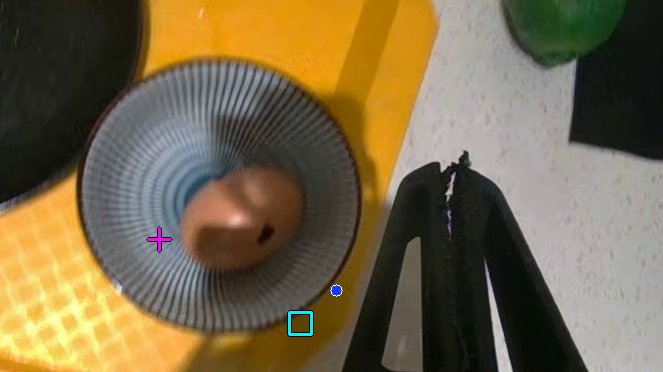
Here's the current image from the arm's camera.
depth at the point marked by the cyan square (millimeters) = 317
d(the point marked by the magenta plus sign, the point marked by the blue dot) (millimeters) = 88
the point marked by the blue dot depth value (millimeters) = 317
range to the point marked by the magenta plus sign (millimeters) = 299
